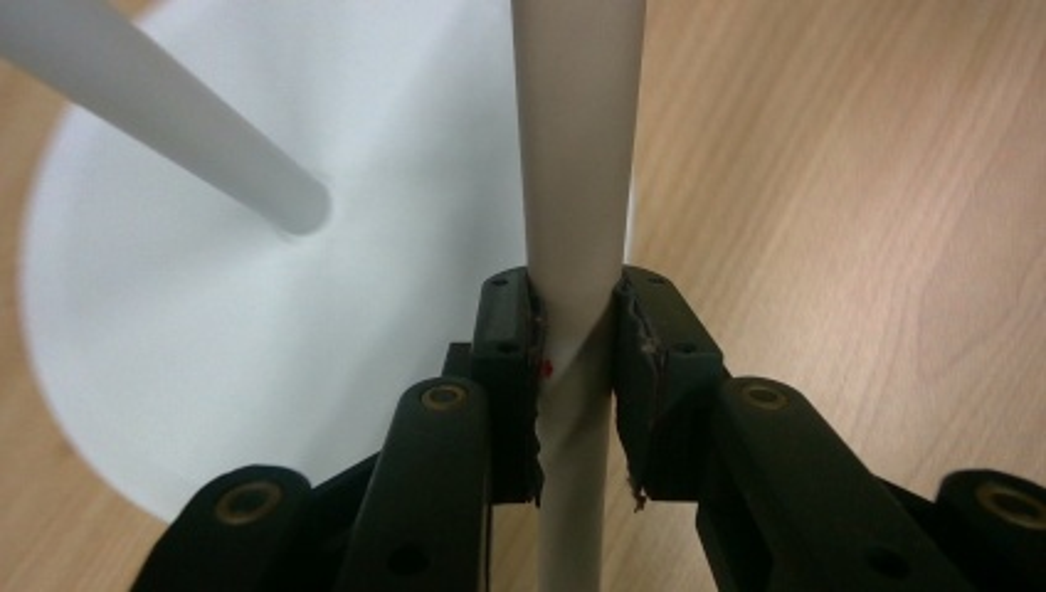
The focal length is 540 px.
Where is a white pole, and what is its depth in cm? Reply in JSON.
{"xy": [70, 40], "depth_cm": 9.1}
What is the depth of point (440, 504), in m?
0.05
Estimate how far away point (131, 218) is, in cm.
18.5
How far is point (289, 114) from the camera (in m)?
0.18
